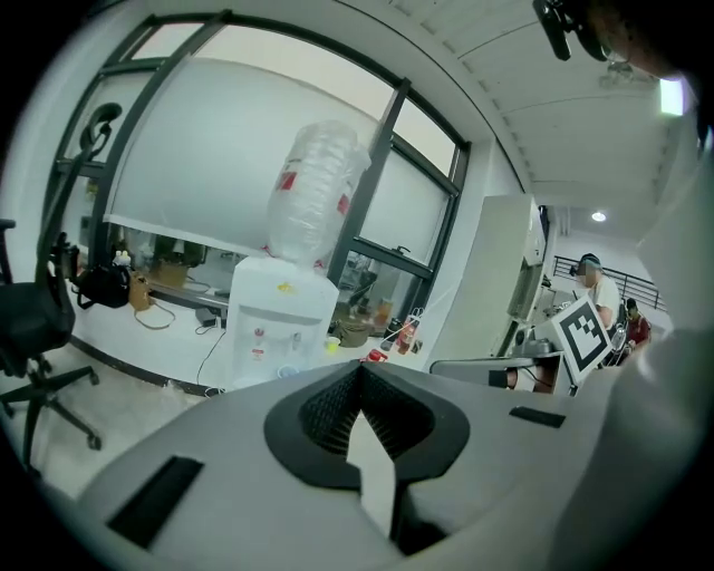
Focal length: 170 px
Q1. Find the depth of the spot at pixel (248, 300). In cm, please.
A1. I'd estimate 40 centimeters.

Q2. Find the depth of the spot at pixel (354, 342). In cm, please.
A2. I'd estimate 111 centimeters.

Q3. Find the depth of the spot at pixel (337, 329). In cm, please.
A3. I'd estimate 109 centimeters.

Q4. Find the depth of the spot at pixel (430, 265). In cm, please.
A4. I'd estimate 151 centimeters.

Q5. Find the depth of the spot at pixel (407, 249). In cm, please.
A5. I'd estimate 136 centimeters.

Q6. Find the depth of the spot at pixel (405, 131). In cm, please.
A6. I'd estimate 111 centimeters.

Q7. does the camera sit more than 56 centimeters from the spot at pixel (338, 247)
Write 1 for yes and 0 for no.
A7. 1

